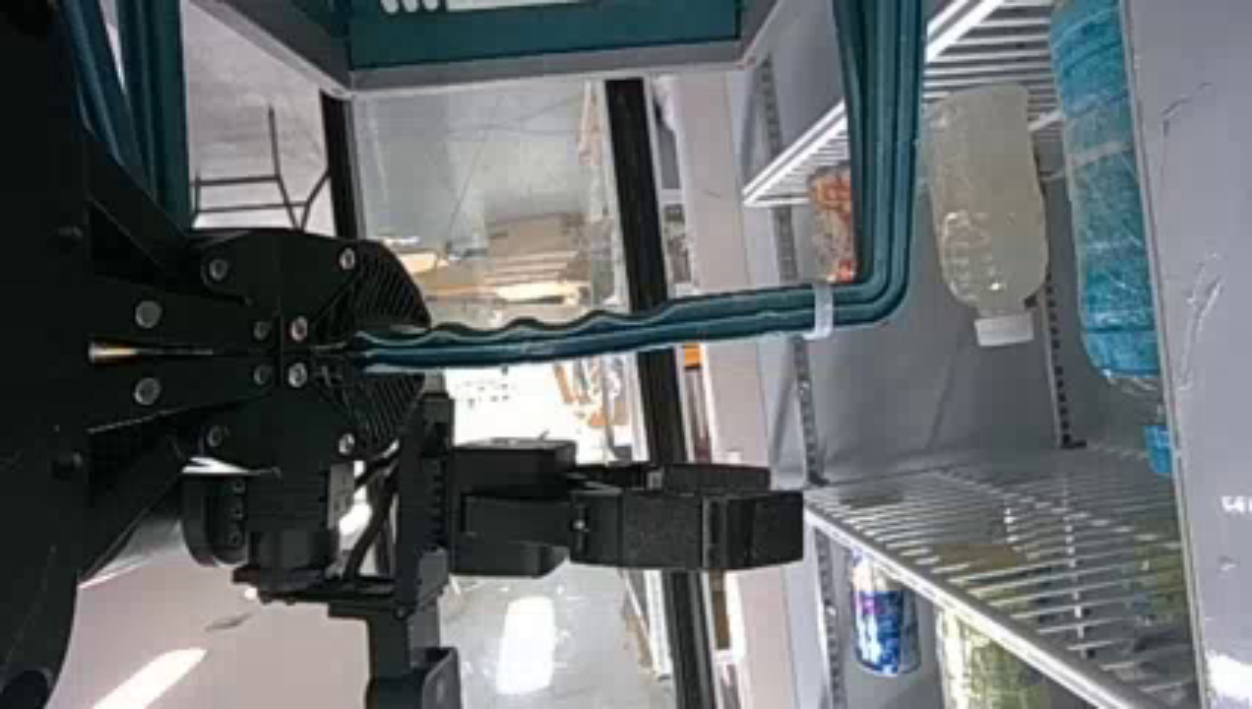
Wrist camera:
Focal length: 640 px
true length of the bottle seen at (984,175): 149 mm
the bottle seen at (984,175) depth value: 370 mm
